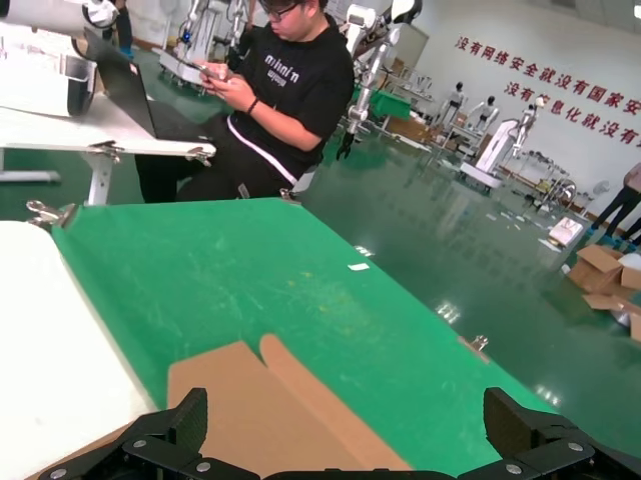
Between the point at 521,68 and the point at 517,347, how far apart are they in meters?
5.354

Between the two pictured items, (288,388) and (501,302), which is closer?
(288,388)

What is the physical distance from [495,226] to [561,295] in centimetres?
126.4

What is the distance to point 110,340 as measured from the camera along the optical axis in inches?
19.92

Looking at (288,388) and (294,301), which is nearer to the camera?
(288,388)

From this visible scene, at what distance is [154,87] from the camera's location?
4873 mm

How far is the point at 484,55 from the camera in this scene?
6.198 m

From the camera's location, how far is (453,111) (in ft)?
20.785

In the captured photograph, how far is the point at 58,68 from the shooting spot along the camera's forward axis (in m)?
1.068

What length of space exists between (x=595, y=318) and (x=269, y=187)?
9.491ft

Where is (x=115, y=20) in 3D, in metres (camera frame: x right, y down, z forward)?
(-0.731, -0.785, 1.371)

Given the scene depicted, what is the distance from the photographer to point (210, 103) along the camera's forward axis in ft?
16.907

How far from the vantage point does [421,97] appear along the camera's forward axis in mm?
6606

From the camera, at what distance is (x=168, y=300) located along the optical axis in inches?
23.16

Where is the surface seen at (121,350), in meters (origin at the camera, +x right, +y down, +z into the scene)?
(-0.256, 0.139, 0.497)

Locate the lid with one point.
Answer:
(250, 400)

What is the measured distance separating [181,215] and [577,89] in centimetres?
674.3
